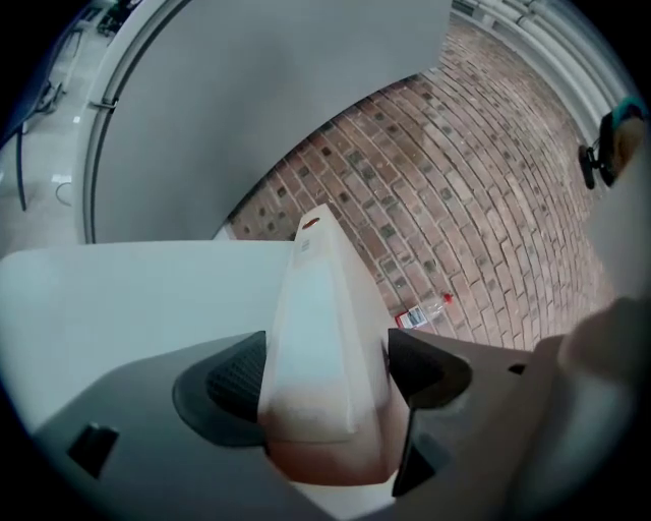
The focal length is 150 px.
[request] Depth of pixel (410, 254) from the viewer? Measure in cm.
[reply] About 47.0 centimetres
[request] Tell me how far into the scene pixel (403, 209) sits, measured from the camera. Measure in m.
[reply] About 0.460 metres
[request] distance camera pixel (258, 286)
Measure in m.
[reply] About 0.150 metres
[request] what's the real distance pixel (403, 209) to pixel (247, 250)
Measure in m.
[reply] About 0.476 metres
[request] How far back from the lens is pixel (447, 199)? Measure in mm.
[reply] About 412 millimetres
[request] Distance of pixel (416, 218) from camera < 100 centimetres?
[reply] Yes
